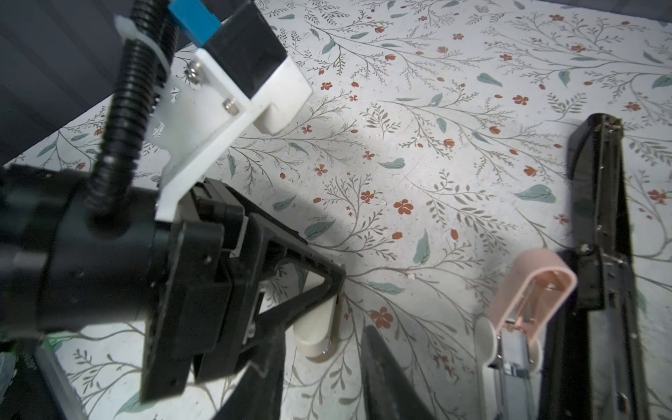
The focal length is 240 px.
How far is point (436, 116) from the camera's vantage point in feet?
0.913

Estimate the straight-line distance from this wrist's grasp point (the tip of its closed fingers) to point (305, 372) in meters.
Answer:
0.101

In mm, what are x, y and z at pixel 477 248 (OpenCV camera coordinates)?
(132, 35, 201)

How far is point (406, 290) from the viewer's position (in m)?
0.191

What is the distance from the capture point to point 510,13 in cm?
36.4

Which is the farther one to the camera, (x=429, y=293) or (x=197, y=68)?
(x=429, y=293)

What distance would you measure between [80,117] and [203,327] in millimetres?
441

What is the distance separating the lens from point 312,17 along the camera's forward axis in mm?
424

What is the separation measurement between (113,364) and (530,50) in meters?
0.561

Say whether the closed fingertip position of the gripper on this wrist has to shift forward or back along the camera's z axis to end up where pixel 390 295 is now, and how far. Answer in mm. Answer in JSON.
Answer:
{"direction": "forward", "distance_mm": 96}

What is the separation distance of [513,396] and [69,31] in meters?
0.619

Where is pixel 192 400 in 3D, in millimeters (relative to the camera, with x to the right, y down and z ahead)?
(-94, 133, 170)

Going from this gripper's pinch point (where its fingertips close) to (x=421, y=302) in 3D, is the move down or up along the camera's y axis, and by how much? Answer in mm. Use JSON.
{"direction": "down", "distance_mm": 22}

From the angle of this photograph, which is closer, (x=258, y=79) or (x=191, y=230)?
(x=191, y=230)

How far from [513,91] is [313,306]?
13.08 inches

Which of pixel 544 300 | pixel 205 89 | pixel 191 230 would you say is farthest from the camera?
pixel 544 300

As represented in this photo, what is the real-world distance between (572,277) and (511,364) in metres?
0.064

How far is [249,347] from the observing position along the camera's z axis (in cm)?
10.7

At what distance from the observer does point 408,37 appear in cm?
36.2

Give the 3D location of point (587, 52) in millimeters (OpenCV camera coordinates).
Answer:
(342, -183, 305)

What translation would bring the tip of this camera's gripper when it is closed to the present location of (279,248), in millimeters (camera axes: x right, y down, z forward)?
(-19, -32, 11)

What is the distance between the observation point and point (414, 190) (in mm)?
234

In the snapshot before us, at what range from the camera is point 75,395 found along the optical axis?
17.8 cm

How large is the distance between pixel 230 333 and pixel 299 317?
0.155ft

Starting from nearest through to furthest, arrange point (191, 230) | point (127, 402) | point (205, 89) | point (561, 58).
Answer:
point (191, 230) → point (205, 89) → point (127, 402) → point (561, 58)

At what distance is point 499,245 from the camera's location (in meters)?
0.200

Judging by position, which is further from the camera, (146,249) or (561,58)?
(561,58)
